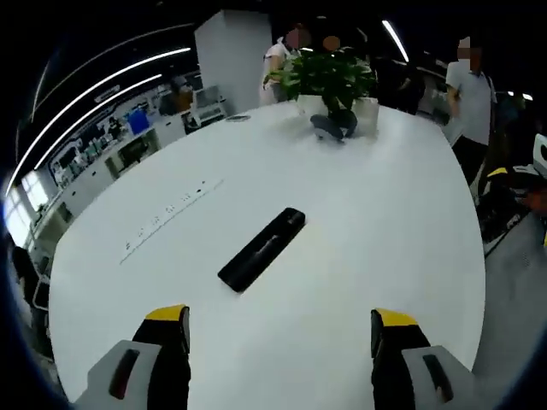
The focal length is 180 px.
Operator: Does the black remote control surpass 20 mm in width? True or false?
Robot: true
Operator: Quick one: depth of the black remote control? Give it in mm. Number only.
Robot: 243
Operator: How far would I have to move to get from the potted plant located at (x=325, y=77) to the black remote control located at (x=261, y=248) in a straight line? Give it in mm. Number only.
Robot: 536
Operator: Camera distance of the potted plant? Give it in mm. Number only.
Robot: 425
